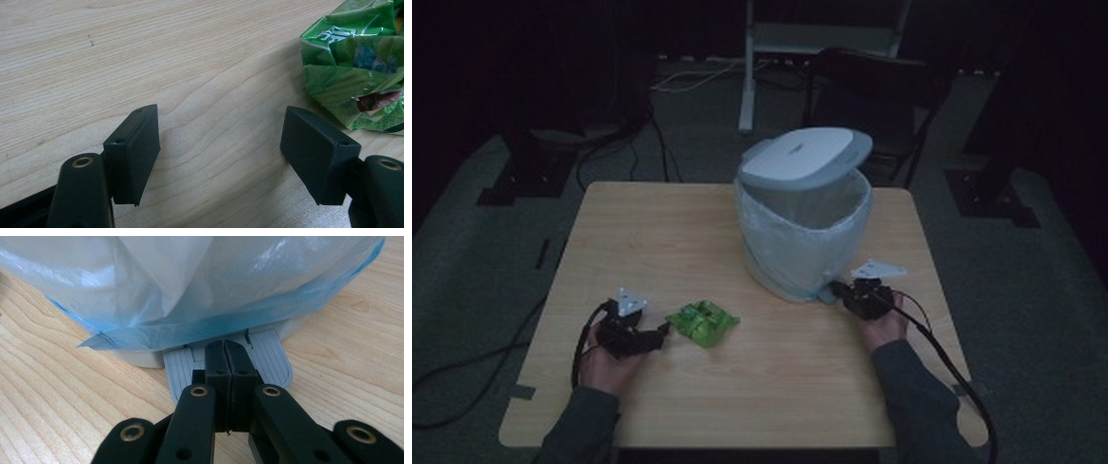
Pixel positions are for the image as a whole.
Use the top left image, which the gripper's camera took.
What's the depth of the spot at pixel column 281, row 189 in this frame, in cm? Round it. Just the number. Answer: 10
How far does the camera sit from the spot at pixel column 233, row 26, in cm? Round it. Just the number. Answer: 15
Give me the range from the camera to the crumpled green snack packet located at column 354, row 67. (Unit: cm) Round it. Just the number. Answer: 8
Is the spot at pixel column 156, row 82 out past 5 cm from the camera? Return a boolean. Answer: True
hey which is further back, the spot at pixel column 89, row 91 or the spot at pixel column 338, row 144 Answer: spot at pixel column 89, row 91
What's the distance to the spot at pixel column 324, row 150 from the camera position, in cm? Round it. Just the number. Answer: 7
